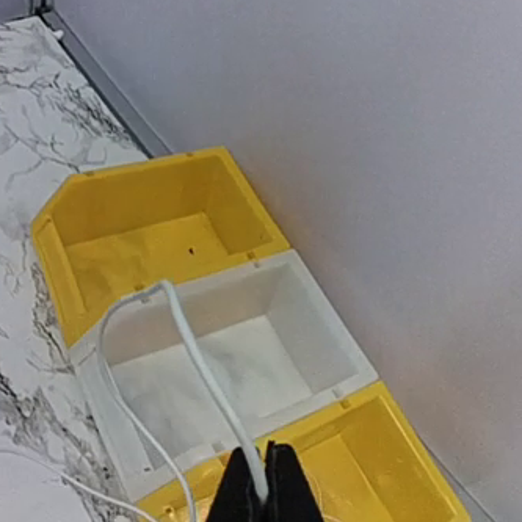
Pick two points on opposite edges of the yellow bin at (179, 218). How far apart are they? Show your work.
Physical size ~ 17.8 cm
Opposite edges: (46, 272), (247, 183)
Size in the image = sqrt((247 - 46)**2 + (272 - 183)**2) = 220 px
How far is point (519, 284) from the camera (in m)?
0.30
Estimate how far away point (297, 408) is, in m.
0.33
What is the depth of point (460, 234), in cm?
32.5
